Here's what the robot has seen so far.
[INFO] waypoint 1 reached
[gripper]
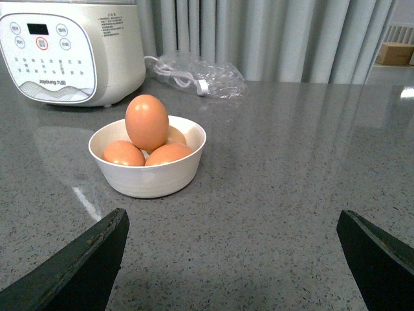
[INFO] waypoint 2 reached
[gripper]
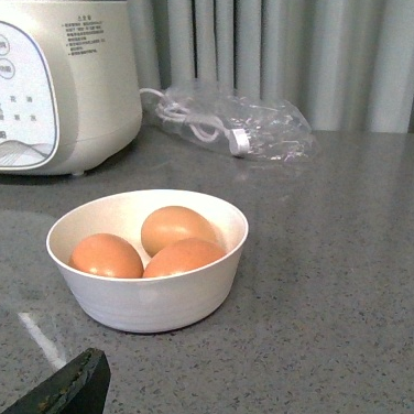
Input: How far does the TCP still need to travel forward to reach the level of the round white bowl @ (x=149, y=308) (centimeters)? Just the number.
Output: 11.3
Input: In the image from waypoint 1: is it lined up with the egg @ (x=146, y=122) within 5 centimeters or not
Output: Nope
